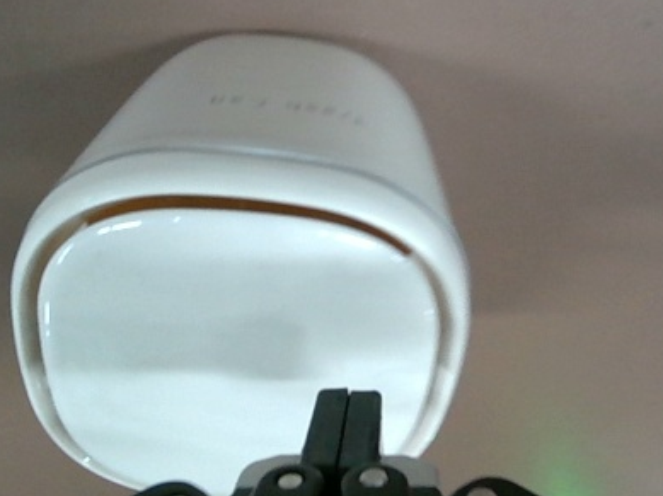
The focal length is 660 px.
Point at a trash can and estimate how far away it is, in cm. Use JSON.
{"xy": [244, 287], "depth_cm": 18.0}
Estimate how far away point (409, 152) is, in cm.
22.4
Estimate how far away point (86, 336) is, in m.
0.188
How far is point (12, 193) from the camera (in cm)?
31.4
